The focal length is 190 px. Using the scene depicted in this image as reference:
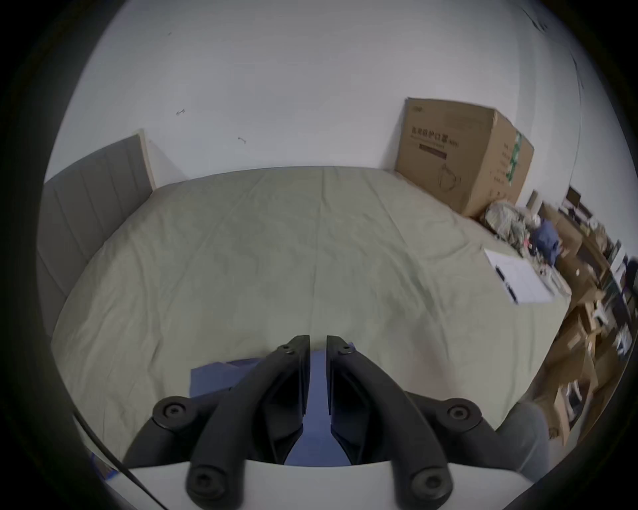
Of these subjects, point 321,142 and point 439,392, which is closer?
point 439,392

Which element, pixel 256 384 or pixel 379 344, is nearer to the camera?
pixel 256 384

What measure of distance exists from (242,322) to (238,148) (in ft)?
3.122

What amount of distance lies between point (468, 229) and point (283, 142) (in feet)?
3.160

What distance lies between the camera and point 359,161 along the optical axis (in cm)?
103.3

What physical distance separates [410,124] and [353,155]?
1.329ft

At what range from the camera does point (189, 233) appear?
445 mm

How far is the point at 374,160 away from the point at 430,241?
2.612 feet

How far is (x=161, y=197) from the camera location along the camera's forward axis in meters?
0.694

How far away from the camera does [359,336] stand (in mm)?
259

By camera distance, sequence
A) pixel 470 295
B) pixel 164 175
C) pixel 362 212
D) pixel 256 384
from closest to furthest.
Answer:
pixel 256 384 → pixel 470 295 → pixel 362 212 → pixel 164 175

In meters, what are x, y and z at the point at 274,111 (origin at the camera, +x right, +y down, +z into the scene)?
(-0.230, -0.739, 0.766)

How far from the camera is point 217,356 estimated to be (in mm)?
219

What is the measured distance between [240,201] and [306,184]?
0.920 feet

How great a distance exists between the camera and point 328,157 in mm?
984

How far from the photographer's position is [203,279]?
32.7 centimetres

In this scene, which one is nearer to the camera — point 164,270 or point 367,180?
point 164,270

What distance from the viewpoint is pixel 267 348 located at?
0.785 ft

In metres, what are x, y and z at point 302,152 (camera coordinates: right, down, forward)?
(-0.092, -0.570, 0.943)

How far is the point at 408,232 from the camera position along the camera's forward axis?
1.603ft

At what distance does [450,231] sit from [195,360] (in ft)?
2.399

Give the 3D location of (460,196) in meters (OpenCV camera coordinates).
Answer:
(0.605, -0.255, 0.638)

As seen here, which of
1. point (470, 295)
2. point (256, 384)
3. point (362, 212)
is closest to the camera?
point (256, 384)
